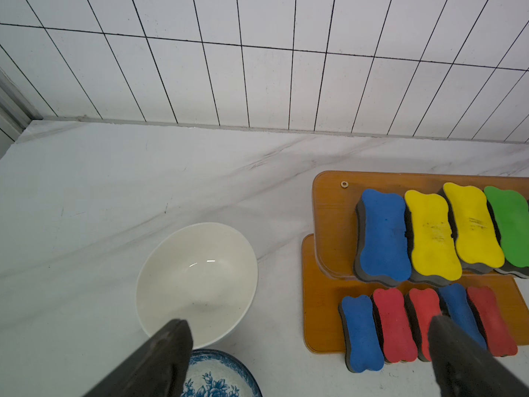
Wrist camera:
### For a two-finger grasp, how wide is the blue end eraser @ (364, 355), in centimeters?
3.4

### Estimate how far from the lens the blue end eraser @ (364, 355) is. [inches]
10.1

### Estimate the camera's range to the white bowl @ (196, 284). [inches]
11.7

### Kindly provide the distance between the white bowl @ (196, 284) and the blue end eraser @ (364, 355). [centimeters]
20.1

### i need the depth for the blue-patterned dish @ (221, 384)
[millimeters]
242

